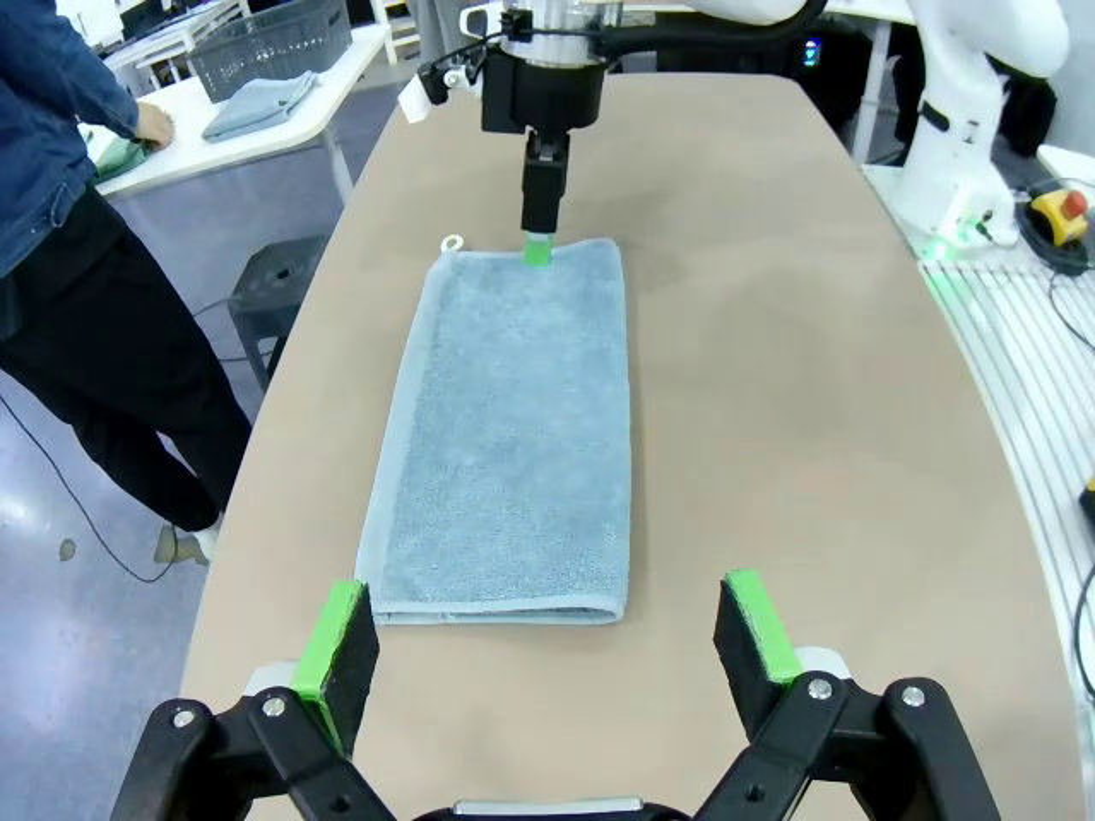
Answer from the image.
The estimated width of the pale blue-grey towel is 17.9 centimetres.
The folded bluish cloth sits 84.6 centimetres from the camera.
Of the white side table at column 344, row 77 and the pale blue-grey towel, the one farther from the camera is the white side table.
